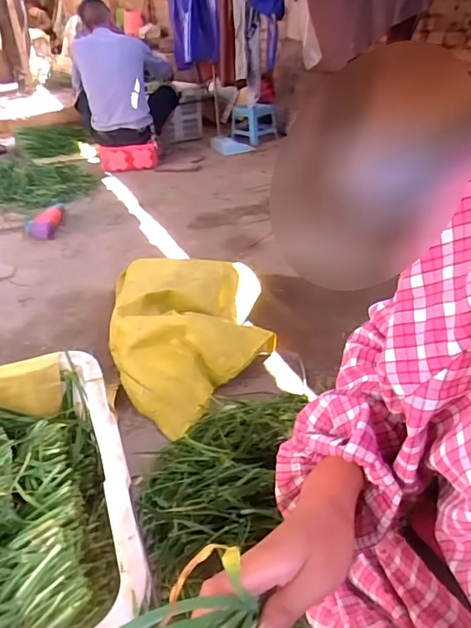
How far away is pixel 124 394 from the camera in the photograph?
126.9cm

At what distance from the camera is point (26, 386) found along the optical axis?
78.4 cm

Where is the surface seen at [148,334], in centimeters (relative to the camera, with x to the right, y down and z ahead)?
(-22.1, 5.1, 124.3)

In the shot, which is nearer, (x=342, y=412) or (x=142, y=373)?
(x=342, y=412)

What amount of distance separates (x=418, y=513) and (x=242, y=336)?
92.4 cm

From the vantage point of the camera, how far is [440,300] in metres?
0.252

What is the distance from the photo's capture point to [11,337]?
1.546 m

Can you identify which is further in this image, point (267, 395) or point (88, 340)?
point (88, 340)

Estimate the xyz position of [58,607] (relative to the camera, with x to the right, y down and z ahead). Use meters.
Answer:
(-0.177, 0.293, 0.487)

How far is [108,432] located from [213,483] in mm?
328

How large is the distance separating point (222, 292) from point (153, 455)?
0.554 m

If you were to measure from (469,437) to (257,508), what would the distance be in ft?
2.209

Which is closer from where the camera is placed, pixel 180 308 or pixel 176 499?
pixel 176 499

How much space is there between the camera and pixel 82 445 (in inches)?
30.62

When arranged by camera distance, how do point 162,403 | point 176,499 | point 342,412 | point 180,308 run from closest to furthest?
point 342,412 < point 176,499 < point 162,403 < point 180,308

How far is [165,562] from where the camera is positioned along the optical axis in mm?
815

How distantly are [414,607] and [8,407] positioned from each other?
669mm

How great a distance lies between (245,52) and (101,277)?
4.795ft

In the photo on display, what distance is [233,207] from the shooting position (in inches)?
92.32

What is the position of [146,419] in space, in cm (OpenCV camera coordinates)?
(-21.4, 25.3, 117.3)

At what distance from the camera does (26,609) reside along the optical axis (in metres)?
0.487

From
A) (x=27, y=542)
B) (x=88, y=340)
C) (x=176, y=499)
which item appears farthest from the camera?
(x=88, y=340)

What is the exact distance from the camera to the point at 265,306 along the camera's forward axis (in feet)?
5.033
